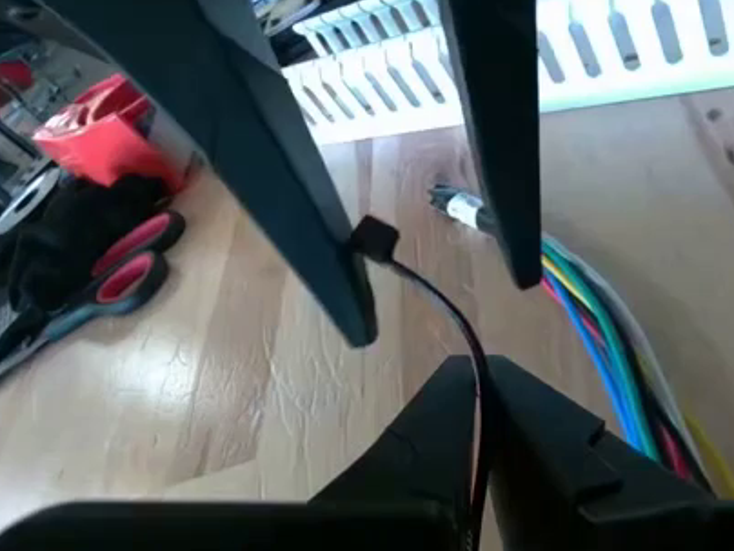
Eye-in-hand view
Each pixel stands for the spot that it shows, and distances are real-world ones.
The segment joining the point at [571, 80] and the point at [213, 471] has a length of 8 inches.
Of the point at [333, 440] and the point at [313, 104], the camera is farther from the point at [313, 104].
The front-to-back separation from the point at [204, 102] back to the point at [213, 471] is 5 inches.
